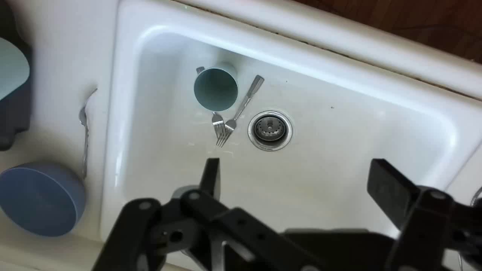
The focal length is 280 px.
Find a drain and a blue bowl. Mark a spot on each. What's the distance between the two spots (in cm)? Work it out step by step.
Drain: pixel (269, 130), depth ≈ 55.1 cm
Blue bowl: pixel (41, 200), depth ≈ 61.7 cm
Difference in the image plane ≈ 52.5 cm
Depth difference = 61.7 − 55.1 = 6.6 cm
Straight-line distance = √(difference in the image plane² + depth difference²) = √(52.5² + 6.6²) = 52.9 cm
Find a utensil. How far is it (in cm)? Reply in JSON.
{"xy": [86, 132], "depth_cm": 54.6}
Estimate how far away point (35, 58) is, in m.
0.49
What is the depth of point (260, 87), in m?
0.52
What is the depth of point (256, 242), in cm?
8.3
